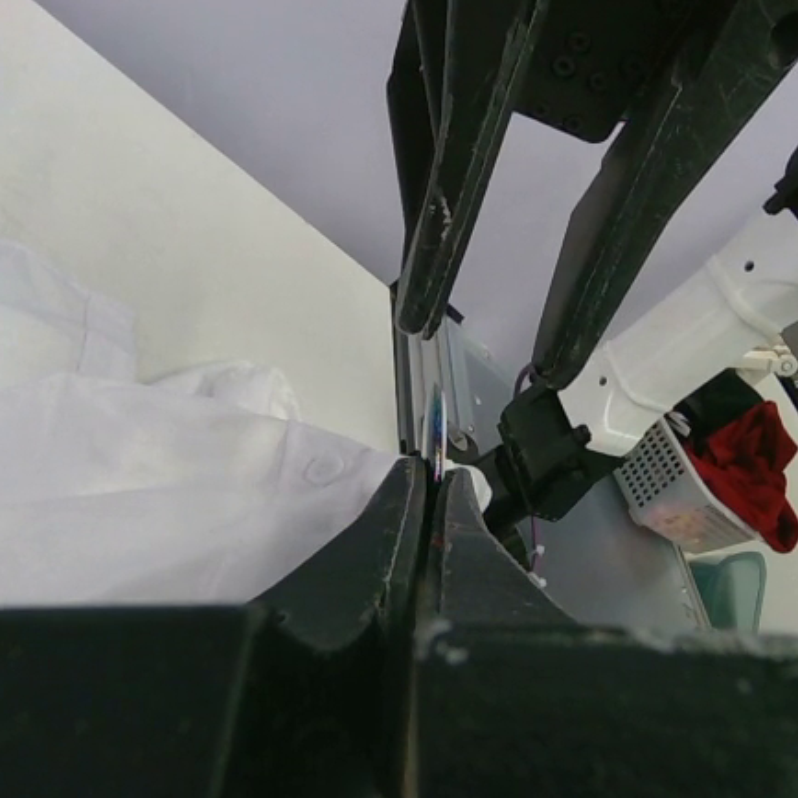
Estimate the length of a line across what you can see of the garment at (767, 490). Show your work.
Real span ≈ 17.3 cm
Endpoints: (728, 425), (797, 540)
Span in pixels = √((797 − 728)² + (540 − 425)²) = 134 px
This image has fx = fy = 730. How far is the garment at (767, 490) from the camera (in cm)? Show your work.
Distance from the camera = focal length × real span ÷ span in pixels = 730 × 17.3 ÷ 134 = 94.2 cm
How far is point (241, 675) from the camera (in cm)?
3.6
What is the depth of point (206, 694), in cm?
3.2
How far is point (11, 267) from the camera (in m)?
0.37
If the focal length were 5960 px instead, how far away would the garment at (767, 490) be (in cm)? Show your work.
Distance from the camera = focal length × real span ÷ span in pixels = 5960 × 17.3 ÷ 134 = 769.5 cm
